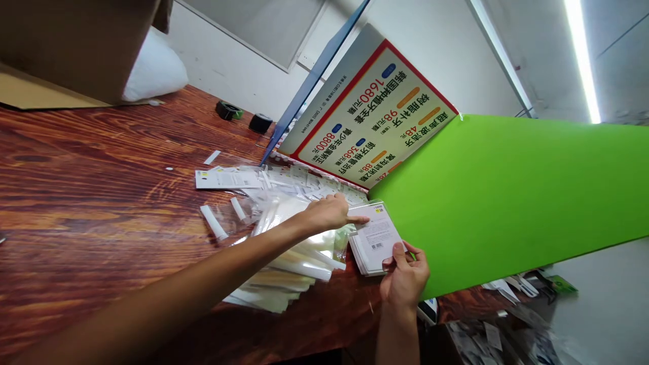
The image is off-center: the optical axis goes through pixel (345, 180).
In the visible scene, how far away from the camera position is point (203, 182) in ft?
1.25

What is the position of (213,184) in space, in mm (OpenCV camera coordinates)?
(-317, 13, 387)

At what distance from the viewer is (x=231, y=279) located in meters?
0.17

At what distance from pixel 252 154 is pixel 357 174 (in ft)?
1.56

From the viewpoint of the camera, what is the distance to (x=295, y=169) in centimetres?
68.8

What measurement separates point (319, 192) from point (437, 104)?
621 mm

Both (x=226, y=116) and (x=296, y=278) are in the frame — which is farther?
(x=226, y=116)

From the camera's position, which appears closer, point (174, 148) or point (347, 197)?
point (174, 148)

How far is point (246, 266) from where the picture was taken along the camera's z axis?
17.4 centimetres

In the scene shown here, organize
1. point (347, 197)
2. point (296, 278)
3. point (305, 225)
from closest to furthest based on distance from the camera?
point (305, 225) < point (296, 278) < point (347, 197)

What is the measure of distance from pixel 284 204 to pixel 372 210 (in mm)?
197

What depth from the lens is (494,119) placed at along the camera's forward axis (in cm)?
53.7

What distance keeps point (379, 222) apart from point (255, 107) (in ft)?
6.44

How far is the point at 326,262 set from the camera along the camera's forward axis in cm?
26.8

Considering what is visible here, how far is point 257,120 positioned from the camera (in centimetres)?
77.7

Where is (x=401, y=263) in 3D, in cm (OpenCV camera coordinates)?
(10.0, 19.5, 28.4)

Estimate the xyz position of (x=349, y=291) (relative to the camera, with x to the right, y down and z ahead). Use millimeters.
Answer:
(9, 318, 348)

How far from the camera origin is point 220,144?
0.55m

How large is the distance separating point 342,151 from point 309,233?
58.2 centimetres

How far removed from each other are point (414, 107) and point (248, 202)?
0.70m

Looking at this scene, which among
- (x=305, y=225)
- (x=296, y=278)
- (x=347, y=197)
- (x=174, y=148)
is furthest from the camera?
(x=347, y=197)

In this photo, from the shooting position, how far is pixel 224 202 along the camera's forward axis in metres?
0.37
